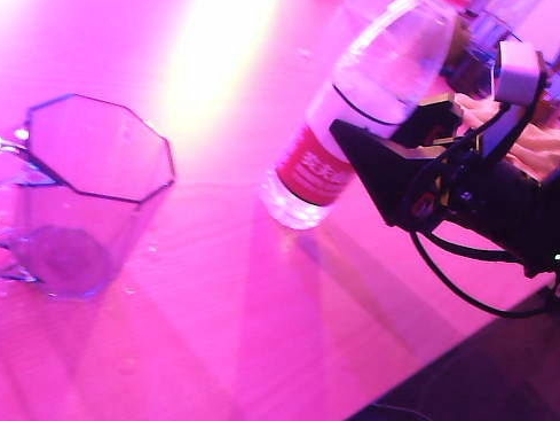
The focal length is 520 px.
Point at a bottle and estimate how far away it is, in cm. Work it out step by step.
Pixel: (389, 65)
Opposite edges: (335, 64), (404, 119)
Size in pixels = √((404 - 335)² + (119 - 64)²) = 88 px
Actual size ≈ 6.7 cm
Depth = focal length × actual size / size in pixels = 520 × 6.7 / 88 = 39.6 cm
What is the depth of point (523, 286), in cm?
58.5
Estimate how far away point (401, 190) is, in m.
0.389
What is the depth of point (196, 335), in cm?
35.3
